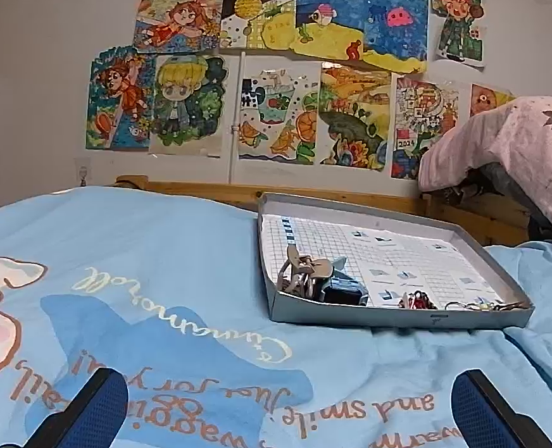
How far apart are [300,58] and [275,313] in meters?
1.119

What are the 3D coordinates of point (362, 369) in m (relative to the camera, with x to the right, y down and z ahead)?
(0.074, 0.125, 0.313)

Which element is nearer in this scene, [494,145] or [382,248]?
[382,248]

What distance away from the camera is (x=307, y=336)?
13.79 inches

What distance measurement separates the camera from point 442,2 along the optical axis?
1245 mm

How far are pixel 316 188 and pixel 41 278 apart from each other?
1135 mm

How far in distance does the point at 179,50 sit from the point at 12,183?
2.714 feet

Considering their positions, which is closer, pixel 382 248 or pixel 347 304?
pixel 347 304

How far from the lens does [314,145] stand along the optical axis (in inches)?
52.22

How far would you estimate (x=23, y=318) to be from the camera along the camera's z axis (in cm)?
21.9

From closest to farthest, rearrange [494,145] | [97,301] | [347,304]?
[97,301], [347,304], [494,145]

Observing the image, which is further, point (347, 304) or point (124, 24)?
point (124, 24)

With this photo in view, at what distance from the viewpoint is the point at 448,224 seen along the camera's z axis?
631mm

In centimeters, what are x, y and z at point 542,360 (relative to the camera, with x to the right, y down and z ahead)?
(26.6, 13.0, 30.6)

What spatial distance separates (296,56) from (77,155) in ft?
2.806

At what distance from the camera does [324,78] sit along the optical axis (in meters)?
1.286

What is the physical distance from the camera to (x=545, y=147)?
2.219 ft

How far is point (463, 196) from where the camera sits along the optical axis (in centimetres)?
107.3

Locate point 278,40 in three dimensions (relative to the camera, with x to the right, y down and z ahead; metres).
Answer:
(0.005, -0.642, 1.254)

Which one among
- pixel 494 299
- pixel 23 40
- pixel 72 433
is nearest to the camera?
pixel 72 433

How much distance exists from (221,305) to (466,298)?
0.324 meters

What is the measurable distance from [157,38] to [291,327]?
123.6 cm

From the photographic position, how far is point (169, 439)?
0.585ft
